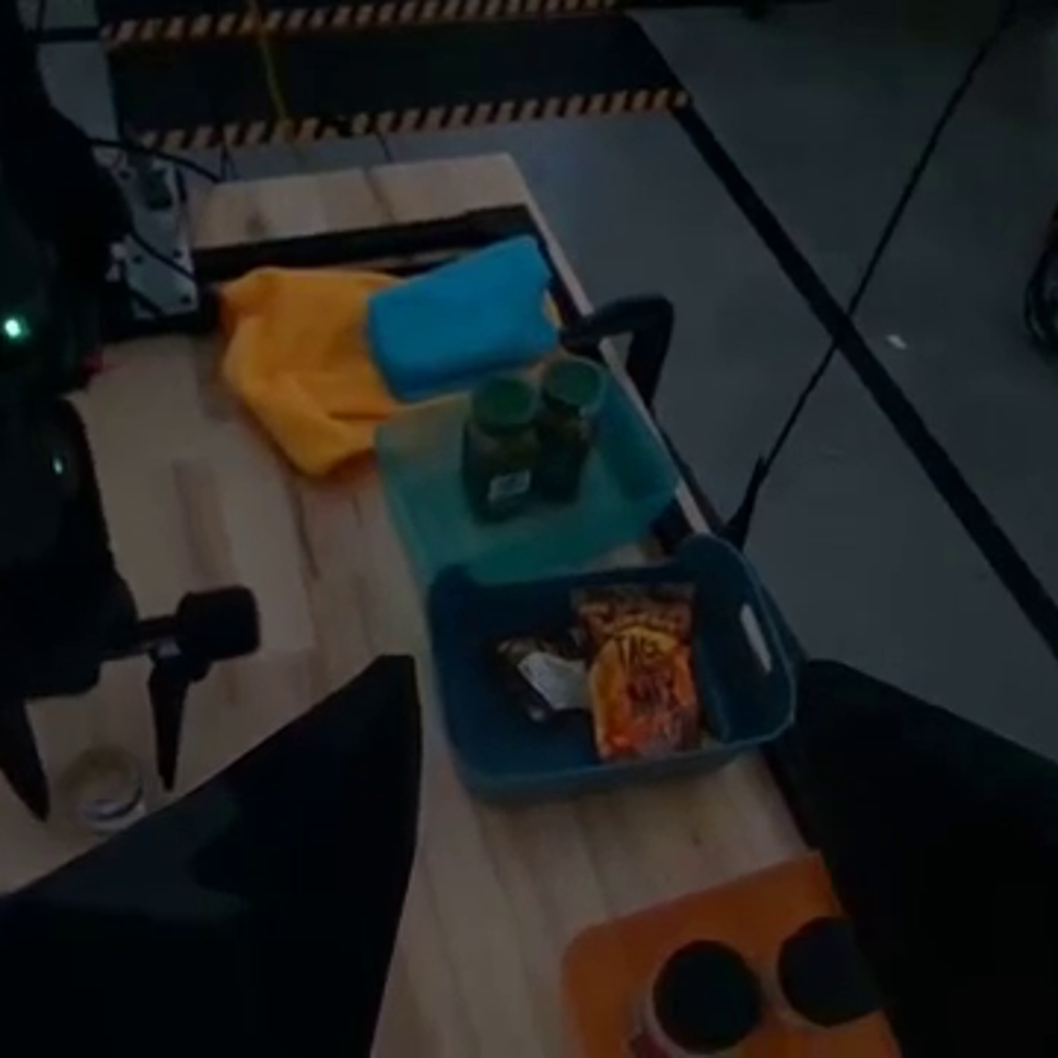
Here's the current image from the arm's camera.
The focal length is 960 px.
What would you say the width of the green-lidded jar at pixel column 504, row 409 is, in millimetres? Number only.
49

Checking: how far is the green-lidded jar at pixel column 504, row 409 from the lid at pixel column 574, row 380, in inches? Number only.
2.1

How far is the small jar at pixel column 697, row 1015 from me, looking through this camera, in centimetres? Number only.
41.7

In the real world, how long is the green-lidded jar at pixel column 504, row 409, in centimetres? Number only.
9.8

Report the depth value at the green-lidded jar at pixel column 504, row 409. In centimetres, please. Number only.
63.6

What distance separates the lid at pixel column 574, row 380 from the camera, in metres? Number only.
0.644

